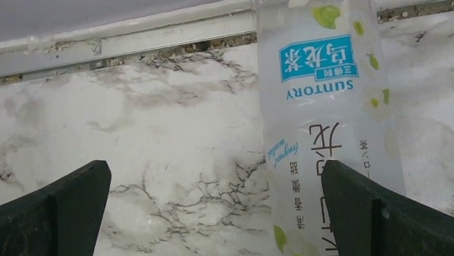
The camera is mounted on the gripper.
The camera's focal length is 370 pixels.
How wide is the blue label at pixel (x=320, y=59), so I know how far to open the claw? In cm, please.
1.9
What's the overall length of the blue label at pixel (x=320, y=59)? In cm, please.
3.2
